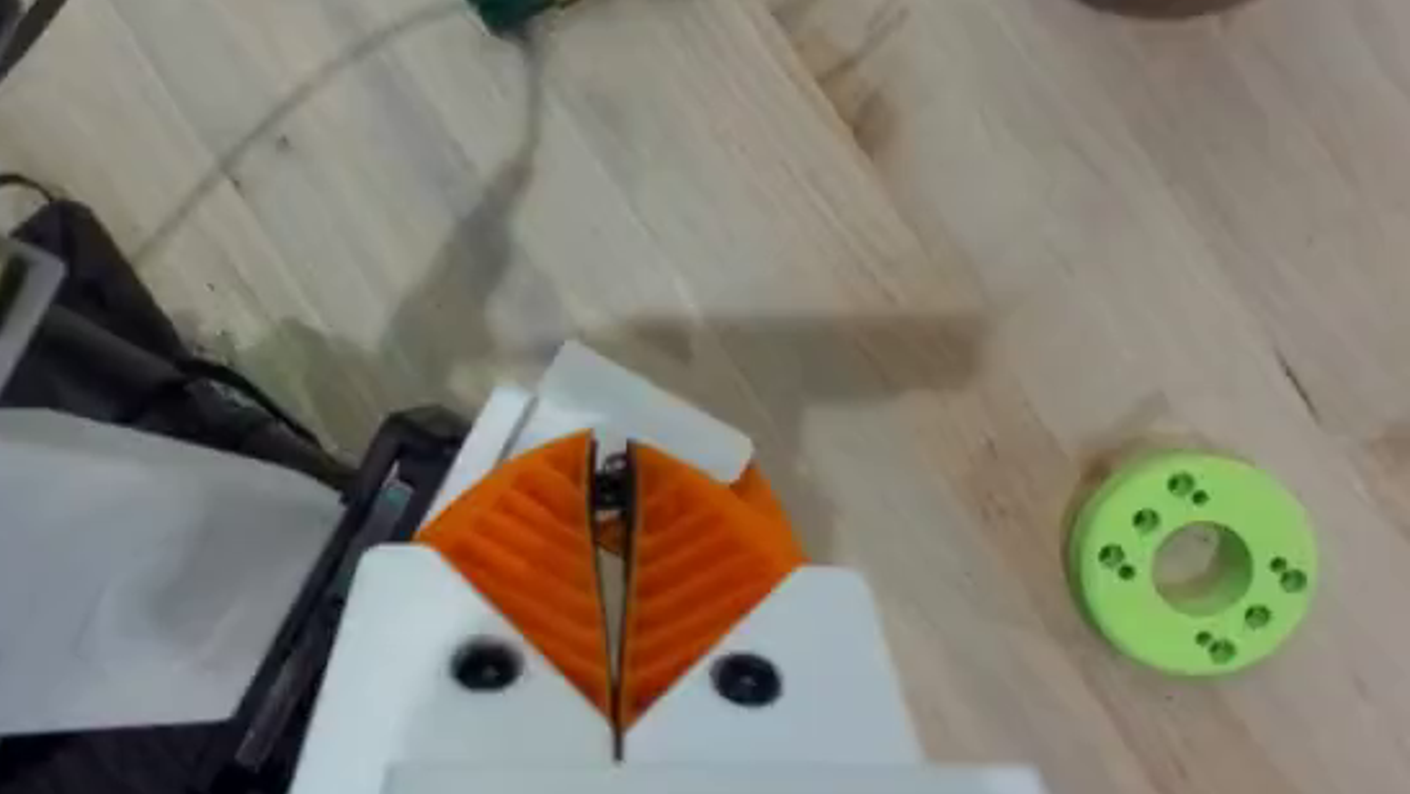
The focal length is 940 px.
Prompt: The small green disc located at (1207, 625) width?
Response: 3.6 in.

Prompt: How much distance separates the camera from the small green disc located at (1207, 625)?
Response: 14.9 in.

